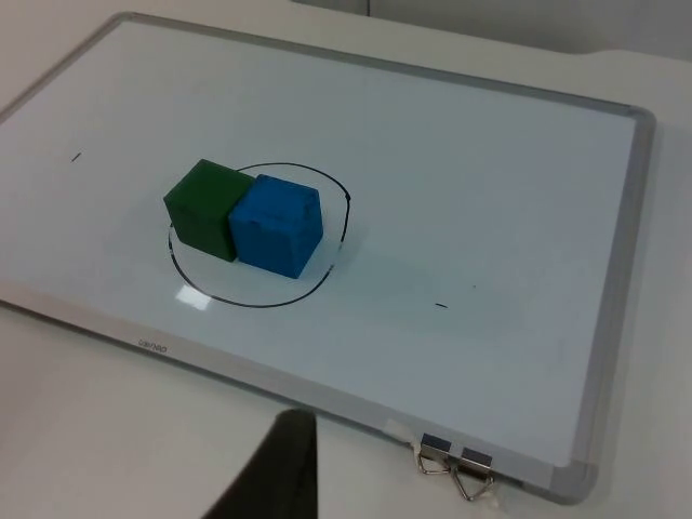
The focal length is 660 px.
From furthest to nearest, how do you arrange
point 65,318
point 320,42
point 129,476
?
point 320,42, point 65,318, point 129,476

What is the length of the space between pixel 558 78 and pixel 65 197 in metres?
0.47

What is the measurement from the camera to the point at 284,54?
26.97 inches

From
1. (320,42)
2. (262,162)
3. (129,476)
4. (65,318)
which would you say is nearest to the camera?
(129,476)

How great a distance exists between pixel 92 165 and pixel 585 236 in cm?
41.5

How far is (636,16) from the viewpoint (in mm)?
656

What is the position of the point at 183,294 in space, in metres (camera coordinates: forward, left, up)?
(0.480, 0.117, -0.012)

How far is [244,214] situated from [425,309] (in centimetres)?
14.2

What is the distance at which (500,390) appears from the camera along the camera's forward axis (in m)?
0.42

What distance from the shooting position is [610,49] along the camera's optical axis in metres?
0.69

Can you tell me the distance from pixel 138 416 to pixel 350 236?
20.2 cm

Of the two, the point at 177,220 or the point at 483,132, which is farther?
the point at 483,132

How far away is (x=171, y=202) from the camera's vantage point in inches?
18.63

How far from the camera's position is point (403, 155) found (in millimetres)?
570

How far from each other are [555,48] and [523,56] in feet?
0.22

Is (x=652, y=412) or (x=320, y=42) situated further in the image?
(x=320, y=42)

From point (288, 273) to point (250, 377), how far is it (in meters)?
0.09

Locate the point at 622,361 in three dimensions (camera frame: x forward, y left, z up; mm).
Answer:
(432, -180, -54)

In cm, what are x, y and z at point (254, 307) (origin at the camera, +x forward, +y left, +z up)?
(46.8, 6.4, -2.1)

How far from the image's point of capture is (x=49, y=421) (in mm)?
422

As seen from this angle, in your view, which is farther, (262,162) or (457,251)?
(262,162)

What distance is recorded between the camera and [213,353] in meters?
0.45

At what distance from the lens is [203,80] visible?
0.66 metres
